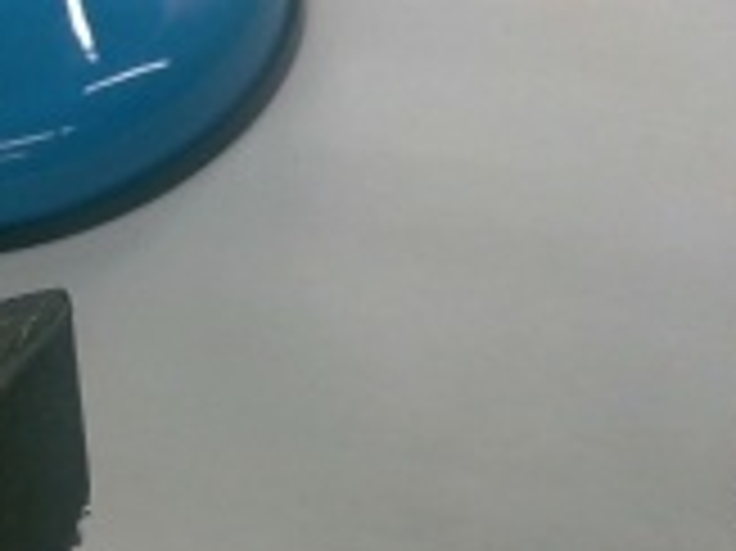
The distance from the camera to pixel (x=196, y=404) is 18 cm.
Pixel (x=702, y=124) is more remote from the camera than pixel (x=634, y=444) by 5 cm.
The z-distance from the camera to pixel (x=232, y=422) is 18 cm.
